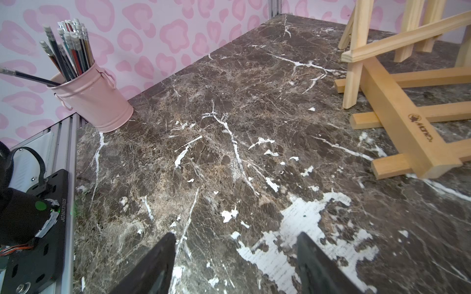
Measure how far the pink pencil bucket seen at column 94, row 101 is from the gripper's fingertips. My estimate: 15.3 inches.
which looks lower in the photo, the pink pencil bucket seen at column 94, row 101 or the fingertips In the photo, the fingertips appear lower than the pink pencil bucket seen at column 94, row 101.
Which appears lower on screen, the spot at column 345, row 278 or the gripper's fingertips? In the picture, the spot at column 345, row 278 appears lower than the gripper's fingertips.
